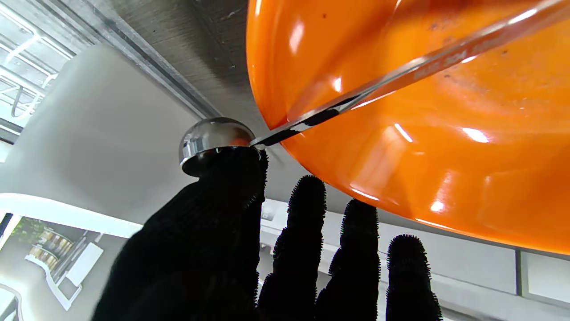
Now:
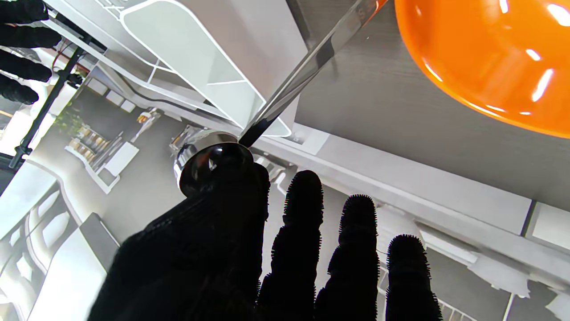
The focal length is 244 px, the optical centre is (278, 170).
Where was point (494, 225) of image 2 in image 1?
[486, 287]
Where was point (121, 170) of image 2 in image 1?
[84, 278]
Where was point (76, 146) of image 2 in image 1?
[38, 253]
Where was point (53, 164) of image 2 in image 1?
[11, 278]
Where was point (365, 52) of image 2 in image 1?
hidden
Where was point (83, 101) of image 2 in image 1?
hidden
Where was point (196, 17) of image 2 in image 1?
[60, 199]
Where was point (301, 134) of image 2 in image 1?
[270, 209]
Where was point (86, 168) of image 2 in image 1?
[47, 279]
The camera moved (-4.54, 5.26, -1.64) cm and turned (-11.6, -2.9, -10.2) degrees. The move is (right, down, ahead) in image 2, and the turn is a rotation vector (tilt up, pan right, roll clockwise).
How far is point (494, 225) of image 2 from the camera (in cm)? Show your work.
In image 1: (486, 287)
Lens distortion: small
With the camera's turn undone = (486, 287) rotated by (11.6, 2.9, 10.2) degrees = (470, 268)
Parallax in y = 268 - 225 = 43 px
Pixels from centre = 268 - 170 = 98 px
Depth = (focal length * move down - pixels from centre * move ahead) / parallax = (244 * 5.26 - 98 * (-1.64)) / 43 = (1283.44 - (-160.72)) / 43 = 1444.16 / 43 = 33.6 cm
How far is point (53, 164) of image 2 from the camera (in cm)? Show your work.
In image 1: (11, 278)
Lens distortion: too large to triangulate
Estimated depth ~ 87.0 cm
